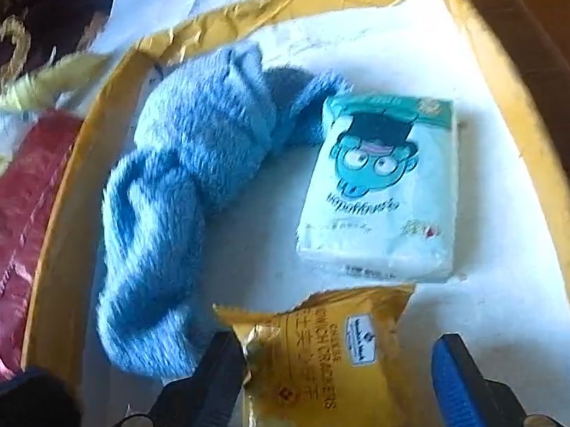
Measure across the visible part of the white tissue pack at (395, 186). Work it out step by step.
True size ≈ 5.2 cm
Endpoints: (310, 181), (456, 191)
Size in the image = √((456 - 310)² + (191 - 181)²) = 146 px
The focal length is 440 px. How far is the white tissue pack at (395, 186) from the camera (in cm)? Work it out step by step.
Depth = focal length · true size / size in the image = 440 · 5.2 / 146 = 15.7 cm
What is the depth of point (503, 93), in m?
0.153
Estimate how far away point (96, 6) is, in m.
0.406
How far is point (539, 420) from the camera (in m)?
0.077
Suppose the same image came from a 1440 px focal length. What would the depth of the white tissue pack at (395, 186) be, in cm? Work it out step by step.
Depth = focal length · true size / size in the image = 1440 · 5.2 / 146 = 51.3 cm
